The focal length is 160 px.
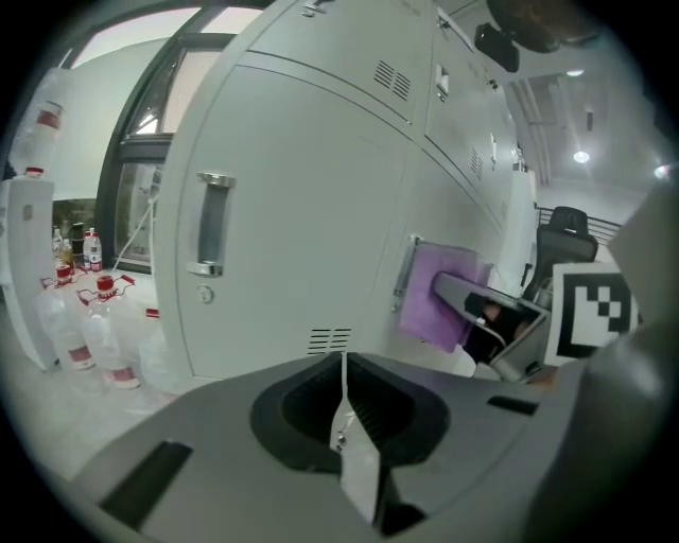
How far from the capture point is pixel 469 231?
329 mm

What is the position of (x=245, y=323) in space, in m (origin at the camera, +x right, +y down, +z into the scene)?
(-0.122, 0.065, 0.183)

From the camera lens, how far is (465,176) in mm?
276

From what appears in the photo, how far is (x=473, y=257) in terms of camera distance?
144mm

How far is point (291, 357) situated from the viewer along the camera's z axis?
0.22m

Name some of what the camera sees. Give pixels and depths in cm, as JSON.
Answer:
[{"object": "cloth", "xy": [424, 311], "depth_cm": 19.0}]

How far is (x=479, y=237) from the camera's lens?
0.36 metres

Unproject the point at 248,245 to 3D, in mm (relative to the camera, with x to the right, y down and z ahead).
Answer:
(-102, -31, 162)

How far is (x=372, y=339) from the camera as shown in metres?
0.28

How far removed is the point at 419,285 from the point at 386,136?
0.22 meters

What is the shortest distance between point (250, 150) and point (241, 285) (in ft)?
0.50

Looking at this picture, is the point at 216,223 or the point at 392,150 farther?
the point at 392,150

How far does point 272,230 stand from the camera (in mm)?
169

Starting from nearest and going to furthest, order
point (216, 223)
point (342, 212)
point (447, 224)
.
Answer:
point (216, 223)
point (342, 212)
point (447, 224)

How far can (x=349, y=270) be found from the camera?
22.3 cm

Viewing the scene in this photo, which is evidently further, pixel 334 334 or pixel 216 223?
pixel 334 334

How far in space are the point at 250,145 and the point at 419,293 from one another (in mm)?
266

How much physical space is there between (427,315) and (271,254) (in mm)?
206
